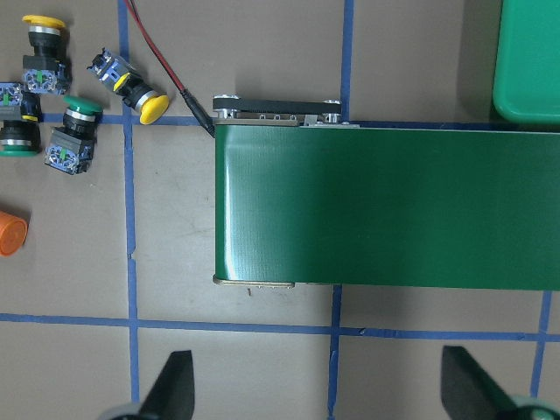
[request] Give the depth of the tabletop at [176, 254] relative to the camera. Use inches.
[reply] 18.4 in.
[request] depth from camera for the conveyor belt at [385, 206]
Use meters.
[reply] 0.378 m.
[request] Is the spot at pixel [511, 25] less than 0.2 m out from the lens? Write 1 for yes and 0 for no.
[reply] 0
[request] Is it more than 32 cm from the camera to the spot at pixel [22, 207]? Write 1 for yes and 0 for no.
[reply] 1
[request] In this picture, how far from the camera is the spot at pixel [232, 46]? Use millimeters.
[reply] 430 mm.
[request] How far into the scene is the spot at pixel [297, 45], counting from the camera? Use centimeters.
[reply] 42.7 cm.
